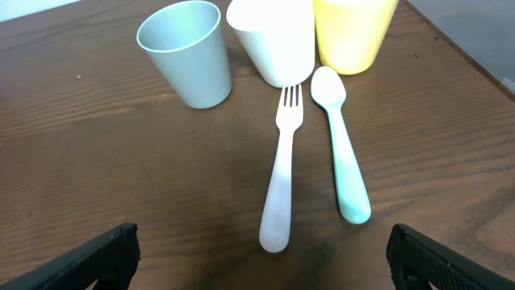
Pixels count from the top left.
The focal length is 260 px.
what sideways move puts the gripper in line with the yellow cup near (x=351, y=20) in m? -> 0.077 m to the right
what sideways move puts the gripper in line with the fork near (x=276, y=221) in m? -> 0.013 m to the right
In the direction the gripper is pointing, how far off is the yellow cup near (x=351, y=20) in m? -> 0.170 m
How far away along the pointing direction is the fork near (x=276, y=221) from the gripper fingertips in m? -> 0.077 m
